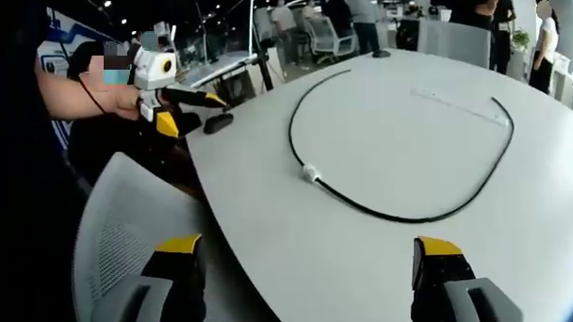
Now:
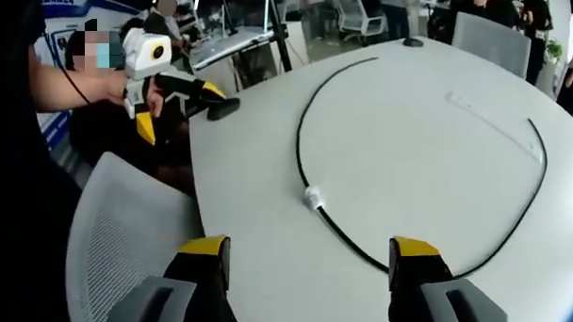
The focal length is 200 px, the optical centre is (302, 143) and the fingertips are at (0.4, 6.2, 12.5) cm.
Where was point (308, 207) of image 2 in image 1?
[307, 181]
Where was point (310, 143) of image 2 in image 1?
[301, 138]
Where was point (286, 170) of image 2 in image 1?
[283, 159]
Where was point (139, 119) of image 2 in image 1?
[160, 117]
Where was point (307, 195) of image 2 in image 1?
[305, 171]
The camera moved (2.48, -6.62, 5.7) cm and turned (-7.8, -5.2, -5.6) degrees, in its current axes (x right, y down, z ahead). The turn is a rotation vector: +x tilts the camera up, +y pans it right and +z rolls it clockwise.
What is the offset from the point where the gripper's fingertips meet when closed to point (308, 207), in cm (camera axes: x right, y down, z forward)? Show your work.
Match in image 1: (307, 181)
Lens distortion: small
Without the rotation = (307, 181) rotated by (7.8, 5.2, 5.6) degrees = (323, 155)
Parallax in y = 155 − 207 = -52 px
Pixels from centre = 155 − 143 = 12 px
Depth = (focal length × move down − pixels from centre × move ahead) ÷ parallax = (200 × (-6.62) − 12 × 5.7) ÷ (-52) = (-1324 − 68.4) ÷ (-52) = -1392.4 ÷ (-52) = 26.8 cm
Right of the camera ≈ 0.9 cm
Down from the camera ≈ 8.9 cm
From the fingertips = (right, down, depth) − fingertips = (0.9, 8.9, 26.8) − (0.4, 6.2, 12.5) = (0.5, 2.7, 14.3) cm
Would closing now pinch that exact spot? no
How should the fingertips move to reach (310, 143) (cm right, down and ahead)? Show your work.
Match in image 1: (301, 138)
Lens distortion: small
Without the rotation = (301, 138) rotated by (7.8, 5.2, 5.6) degrees = (321, 111)
Parallax in y = 111 − 143 = -32 px
Pixels from centre = 111 − 143 = -32 px
Depth = (focal length × move down − pixels from centre × move ahead) ÷ parallax = (200 × (-6.62) − (-32) × 5.7) ÷ (-32) = (-1324 − (-182.4)) ÷ (-32) = -1141.6 ÷ (-32) = 35.7 cm
Right of the camera = (x − centre x) × depth ÷ focal length = (310 − 302) × 35.7 ÷ 200 = 1.4 cm
Down from the camera = (y − centre y) × depth ÷ focal length = (143 − 143) × 35.7 ÷ 200 = 0.0 cm
From the fingertips = (right, down, depth) − fingertips = (1.4, 0.0, 35.7) − (0.4, 6.2, 12.5) = (1.0, -6.2, 23.2) cm
Would closing now pinch that exact spot? no
